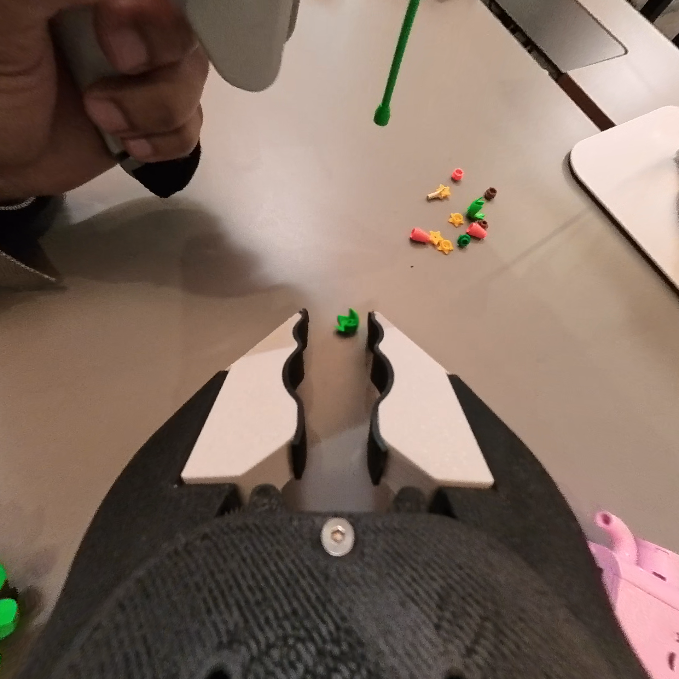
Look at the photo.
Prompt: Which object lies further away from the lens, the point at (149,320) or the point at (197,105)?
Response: The point at (149,320)

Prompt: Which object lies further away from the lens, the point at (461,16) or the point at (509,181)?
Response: The point at (461,16)

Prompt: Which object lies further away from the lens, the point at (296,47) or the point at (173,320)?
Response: The point at (296,47)

